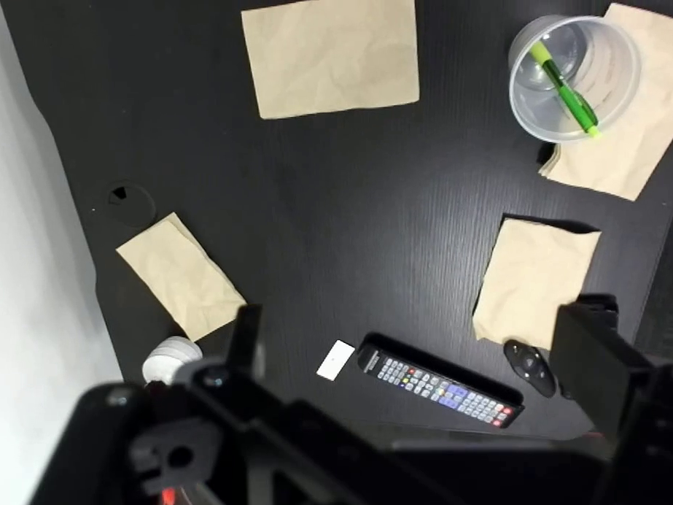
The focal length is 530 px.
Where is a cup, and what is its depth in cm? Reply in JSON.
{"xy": [591, 48], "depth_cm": 47.0}
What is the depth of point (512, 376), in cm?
69.0
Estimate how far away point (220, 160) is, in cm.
60.8
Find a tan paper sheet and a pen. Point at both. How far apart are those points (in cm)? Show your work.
Tan paper sheet: pixel (332, 52), depth: about 52.3 cm
Pen: pixel (579, 108), depth: about 42.1 cm
Gap in the image plane: about 20.7 cm
Depth gap = 52.3 - 42.1 = 10.2 cm
Distance = sqrt(gap in the image plane^2 + depth gap^2) = sqrt(20.7^2 + 10.2^2) = 23.1 cm
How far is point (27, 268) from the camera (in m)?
0.718
